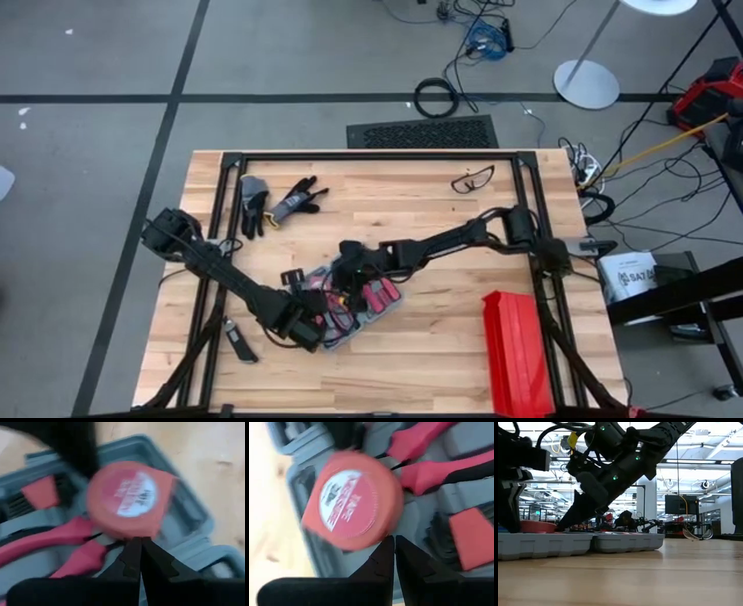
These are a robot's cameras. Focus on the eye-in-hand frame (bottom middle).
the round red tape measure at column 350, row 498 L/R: Left.
